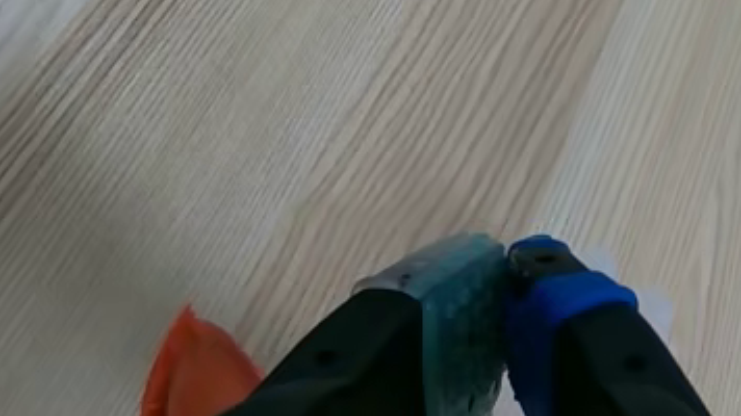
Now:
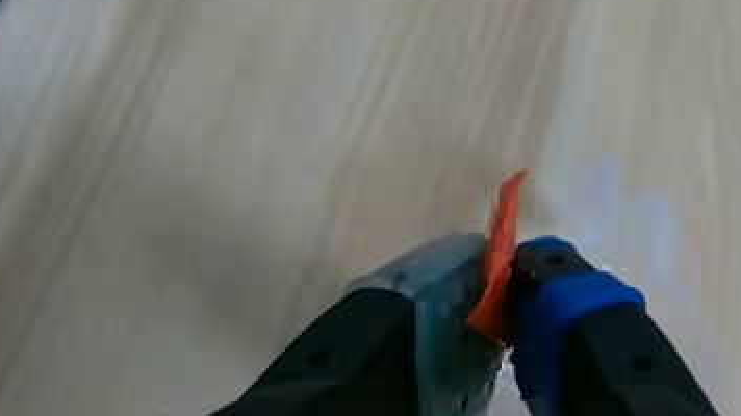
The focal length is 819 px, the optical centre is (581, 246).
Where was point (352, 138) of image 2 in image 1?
[329, 166]
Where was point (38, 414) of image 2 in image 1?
out of view
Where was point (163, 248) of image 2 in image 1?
[91, 256]
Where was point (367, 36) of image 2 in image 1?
[367, 58]
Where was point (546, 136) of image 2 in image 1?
[540, 197]
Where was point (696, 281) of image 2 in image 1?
hidden
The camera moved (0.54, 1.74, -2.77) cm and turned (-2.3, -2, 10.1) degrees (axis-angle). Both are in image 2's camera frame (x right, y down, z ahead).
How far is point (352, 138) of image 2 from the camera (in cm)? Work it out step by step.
In image 1: (329, 166)
Lens distortion: small
With the camera's turn undone = (329, 166) rotated by (2.3, 2, -10.1) degrees = (346, 177)
Shift in y = 177 - 138 = 39 px
Pixels from centre = 177 - 246 = -69 px
Depth = (focal length * move down - pixels from centre * move ahead) / shift = (819 * 1.74 - (-69) * (-2.77)) / 39 = (1425.06 - 191.13) / 39 = 1233.93 / 39 = 31.6 cm
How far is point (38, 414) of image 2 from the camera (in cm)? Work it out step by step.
In image 1: out of view, so can't triangulate
Depth ~ 24.2 cm
